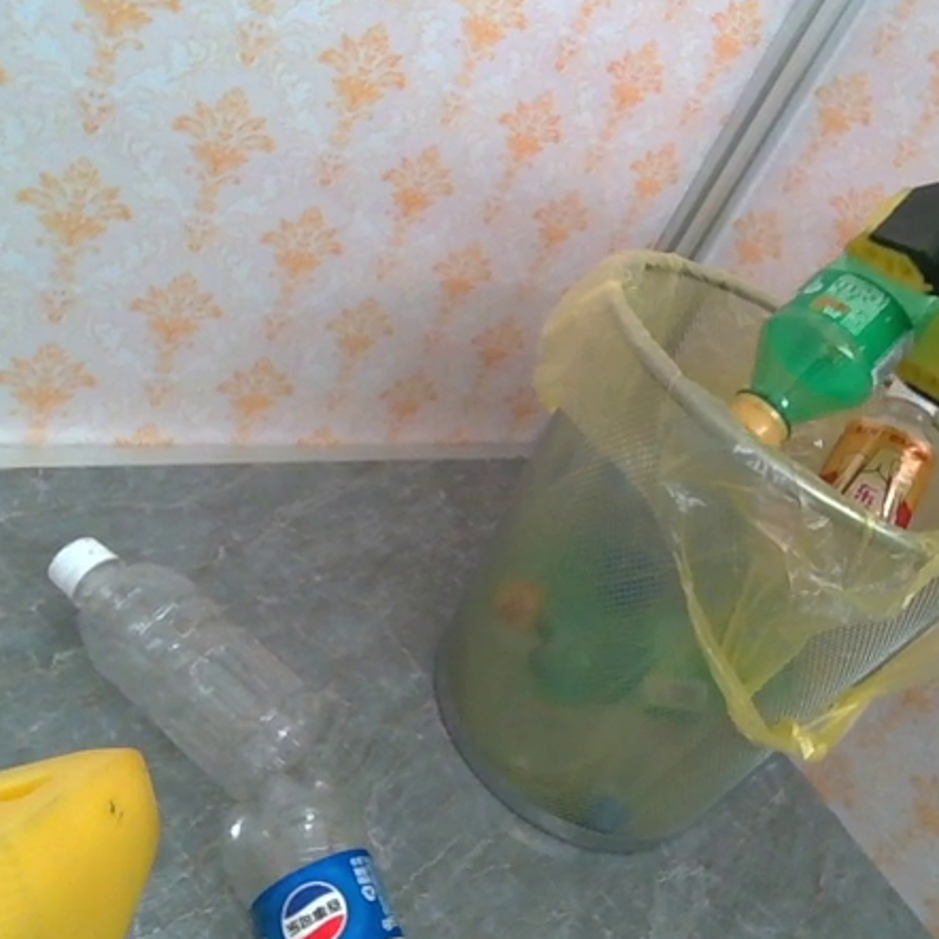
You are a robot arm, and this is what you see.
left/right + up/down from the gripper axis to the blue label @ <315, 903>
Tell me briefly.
The gripper should go 4.0 inches left and 9.4 inches down.

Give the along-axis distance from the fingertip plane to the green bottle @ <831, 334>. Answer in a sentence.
Along the tool axis, the green bottle @ <831, 334> sits beyond the tool tip by 11.7 inches.

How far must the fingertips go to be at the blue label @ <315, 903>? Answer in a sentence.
The blue label @ <315, 903> is located 12.1 inches from the end effector's fingertips.

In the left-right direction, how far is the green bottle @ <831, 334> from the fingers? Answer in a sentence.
To line the gripper up with the green bottle @ <831, 334>, it needs to move 4.8 inches right.

